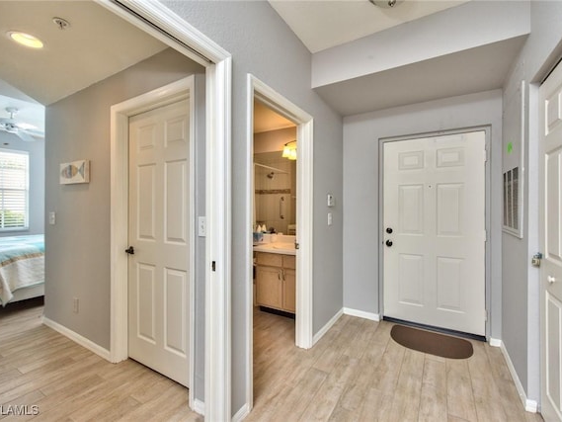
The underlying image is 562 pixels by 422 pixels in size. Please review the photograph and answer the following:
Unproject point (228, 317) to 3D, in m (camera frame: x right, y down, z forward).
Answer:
(-0.28, 0.58, 1.44)

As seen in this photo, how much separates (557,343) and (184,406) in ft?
6.99

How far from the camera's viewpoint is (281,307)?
2.98 meters

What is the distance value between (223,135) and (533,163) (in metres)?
1.83

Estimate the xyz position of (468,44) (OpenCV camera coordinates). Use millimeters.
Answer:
(1279, -1129, 1770)

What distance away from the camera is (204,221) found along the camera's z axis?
1573 millimetres

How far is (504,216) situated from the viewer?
7.18 feet

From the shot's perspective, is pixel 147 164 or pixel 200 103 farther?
pixel 147 164

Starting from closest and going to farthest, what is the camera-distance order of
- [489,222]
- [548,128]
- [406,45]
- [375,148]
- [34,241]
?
[548,128], [406,45], [489,222], [375,148], [34,241]

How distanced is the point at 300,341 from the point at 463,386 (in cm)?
123

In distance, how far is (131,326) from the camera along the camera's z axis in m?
2.18

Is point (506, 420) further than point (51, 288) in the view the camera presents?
No

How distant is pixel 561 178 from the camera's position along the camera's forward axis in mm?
1265

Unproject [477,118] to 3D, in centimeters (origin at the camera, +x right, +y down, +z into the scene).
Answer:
(184, -87, 243)

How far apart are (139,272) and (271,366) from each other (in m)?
1.28

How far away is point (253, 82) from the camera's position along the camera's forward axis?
1.64 meters

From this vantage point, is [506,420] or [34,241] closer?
[506,420]

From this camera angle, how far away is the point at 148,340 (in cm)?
207

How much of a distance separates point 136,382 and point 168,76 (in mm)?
2162

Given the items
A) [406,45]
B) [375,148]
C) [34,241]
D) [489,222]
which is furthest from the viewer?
[34,241]

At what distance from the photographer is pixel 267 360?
7.10 ft

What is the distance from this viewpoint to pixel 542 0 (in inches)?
55.9

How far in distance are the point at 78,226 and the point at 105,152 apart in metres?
0.77
